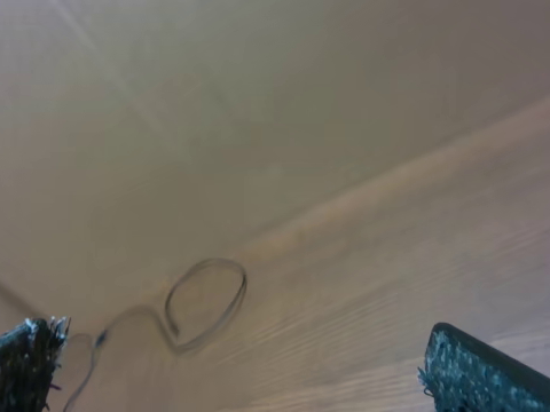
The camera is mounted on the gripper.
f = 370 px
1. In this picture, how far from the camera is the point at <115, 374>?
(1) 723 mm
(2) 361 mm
1
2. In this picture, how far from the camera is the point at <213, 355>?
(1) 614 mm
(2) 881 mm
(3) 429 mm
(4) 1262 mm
1
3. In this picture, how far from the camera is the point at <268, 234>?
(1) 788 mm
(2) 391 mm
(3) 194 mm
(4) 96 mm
1
